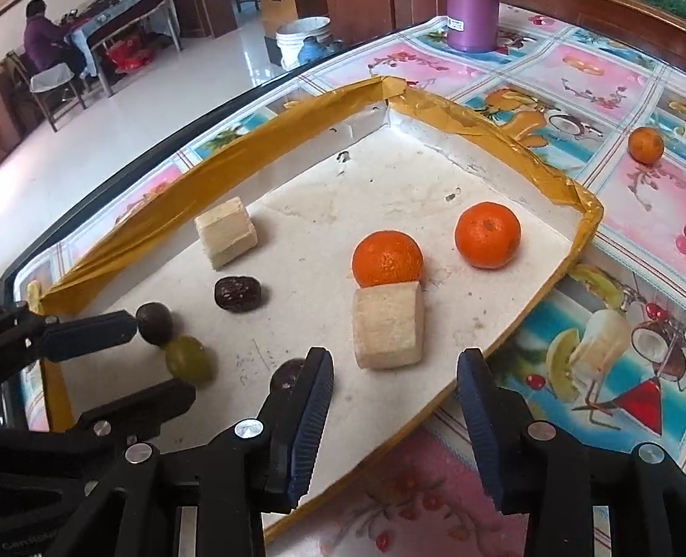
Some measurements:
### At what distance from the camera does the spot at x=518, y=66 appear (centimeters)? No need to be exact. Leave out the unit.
33

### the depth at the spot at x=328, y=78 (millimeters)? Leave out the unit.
351

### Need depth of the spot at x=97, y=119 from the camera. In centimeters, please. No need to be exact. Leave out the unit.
243

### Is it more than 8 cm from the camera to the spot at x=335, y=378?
Yes

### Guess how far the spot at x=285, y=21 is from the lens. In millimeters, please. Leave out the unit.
1814

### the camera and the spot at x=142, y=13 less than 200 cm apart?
No

